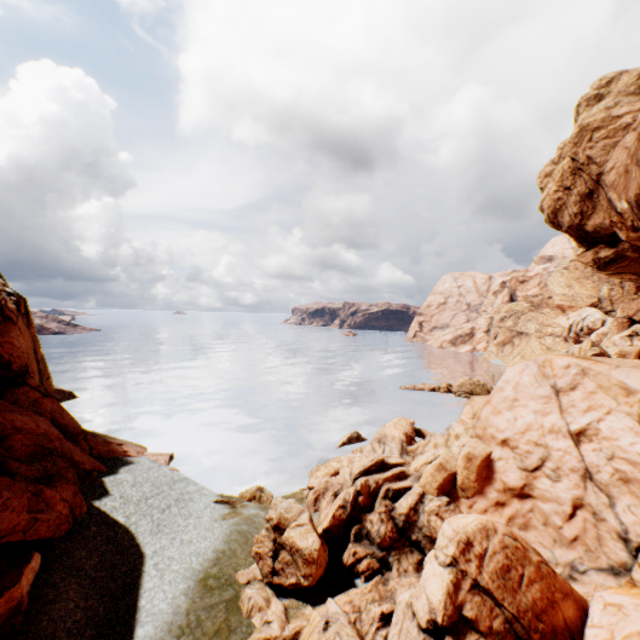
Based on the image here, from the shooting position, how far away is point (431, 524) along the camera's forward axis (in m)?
16.9

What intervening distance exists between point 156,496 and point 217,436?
14.2 m

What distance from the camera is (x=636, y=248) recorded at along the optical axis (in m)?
38.0

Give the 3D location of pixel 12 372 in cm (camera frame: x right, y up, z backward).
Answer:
(-2112, -359, -2540)

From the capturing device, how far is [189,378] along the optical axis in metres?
64.1

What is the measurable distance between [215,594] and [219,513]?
6.92 m

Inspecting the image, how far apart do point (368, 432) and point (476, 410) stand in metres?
20.6

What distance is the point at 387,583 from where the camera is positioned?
1604cm

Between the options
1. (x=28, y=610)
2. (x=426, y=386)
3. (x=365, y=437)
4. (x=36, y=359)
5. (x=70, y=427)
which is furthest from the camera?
(x=426, y=386)

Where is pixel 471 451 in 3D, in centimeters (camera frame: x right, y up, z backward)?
(640, -564, -1712)

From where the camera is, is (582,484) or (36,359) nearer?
(582,484)

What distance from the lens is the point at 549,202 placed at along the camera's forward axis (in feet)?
145

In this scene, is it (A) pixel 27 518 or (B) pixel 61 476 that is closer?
(A) pixel 27 518

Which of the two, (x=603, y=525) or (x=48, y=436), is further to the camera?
(x=48, y=436)

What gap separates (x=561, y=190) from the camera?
42.9m

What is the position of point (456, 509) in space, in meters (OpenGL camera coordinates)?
(5.84, -8.21, -17.32)

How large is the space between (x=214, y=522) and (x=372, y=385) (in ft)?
149

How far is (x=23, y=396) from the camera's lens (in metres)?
25.5

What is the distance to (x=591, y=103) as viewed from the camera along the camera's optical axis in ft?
161

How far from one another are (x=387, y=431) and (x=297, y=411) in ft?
80.7

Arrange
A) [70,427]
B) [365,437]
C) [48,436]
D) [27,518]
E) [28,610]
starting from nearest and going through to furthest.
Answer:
[28,610] < [27,518] < [48,436] < [70,427] < [365,437]

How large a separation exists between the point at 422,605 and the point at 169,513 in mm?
14927

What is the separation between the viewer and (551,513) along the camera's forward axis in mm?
15011
